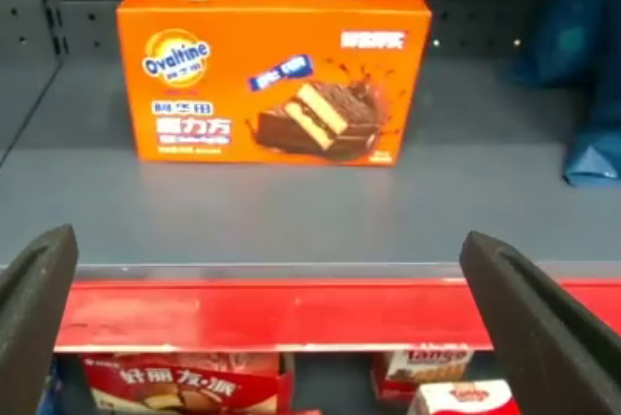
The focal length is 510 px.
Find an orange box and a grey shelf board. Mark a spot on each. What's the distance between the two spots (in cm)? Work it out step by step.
Orange box: pixel (272, 72), depth ≈ 32.8 cm
Grey shelf board: pixel (171, 219), depth ≈ 31.0 cm
Gap in the image plane ≈ 11.5 cm
Depth gap = 32.8 - 31.0 = 1.8 cm
Distance = √(gap in the image plane² + depth gap²) = √(11.5² + 1.8²) = 11.6 cm
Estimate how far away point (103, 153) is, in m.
0.366
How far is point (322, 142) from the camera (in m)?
0.347
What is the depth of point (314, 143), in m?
0.348
